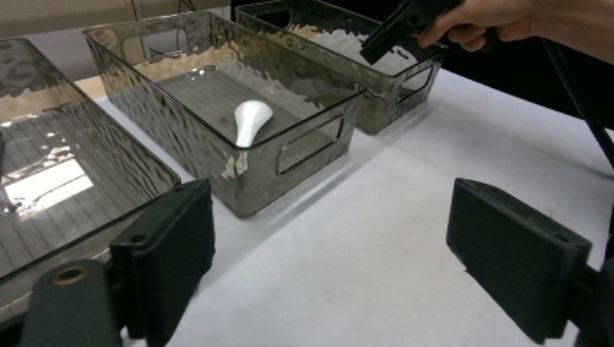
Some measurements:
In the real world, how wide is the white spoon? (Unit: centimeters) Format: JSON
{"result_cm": 3.3}
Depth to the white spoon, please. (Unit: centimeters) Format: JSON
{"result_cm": 33.5}
